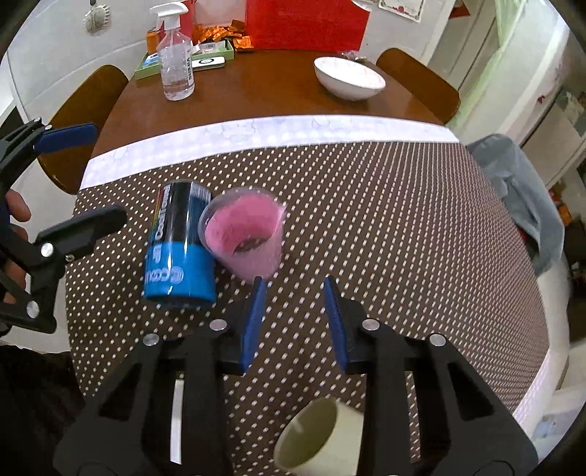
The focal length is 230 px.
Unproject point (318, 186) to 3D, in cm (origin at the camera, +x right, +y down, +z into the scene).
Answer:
(3.2, -5.3, 29.3)

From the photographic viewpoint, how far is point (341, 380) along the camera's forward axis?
182mm

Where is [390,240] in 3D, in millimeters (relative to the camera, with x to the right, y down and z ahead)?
(121, 18, 267)

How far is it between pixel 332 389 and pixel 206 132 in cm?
38.0

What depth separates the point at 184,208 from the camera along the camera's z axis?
180 mm

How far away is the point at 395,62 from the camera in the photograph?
66.7 centimetres

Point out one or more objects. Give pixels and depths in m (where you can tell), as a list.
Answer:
- pale green cup (319, 436)
- brown dotted tablecloth (385, 220): 0.281 m
- spray bottle (176, 66): 0.303 m
- white bowl (348, 79)
- pink cup (245, 238)

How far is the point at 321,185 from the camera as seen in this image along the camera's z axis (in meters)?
0.293

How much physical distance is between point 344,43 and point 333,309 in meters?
0.864

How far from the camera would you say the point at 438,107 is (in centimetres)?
57.8

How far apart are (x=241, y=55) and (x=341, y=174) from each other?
0.521 meters

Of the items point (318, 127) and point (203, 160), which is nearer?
point (203, 160)

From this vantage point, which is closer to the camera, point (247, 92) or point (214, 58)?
point (247, 92)

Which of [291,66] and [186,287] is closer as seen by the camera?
[186,287]

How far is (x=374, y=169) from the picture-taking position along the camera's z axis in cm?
32.5

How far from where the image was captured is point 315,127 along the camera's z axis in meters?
0.353

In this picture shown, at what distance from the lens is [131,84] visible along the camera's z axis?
39.9cm

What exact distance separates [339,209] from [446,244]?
176mm
